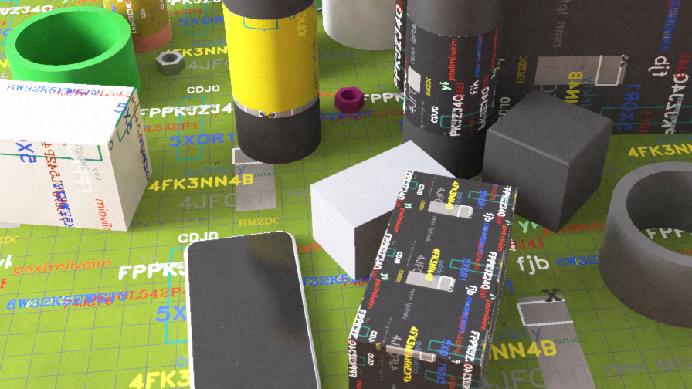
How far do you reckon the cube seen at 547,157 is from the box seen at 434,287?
14.7cm
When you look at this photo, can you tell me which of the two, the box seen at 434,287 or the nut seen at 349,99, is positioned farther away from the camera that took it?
the nut
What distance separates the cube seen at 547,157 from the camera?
57.2cm
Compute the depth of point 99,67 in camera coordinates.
67.5cm
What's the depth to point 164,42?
77.6cm
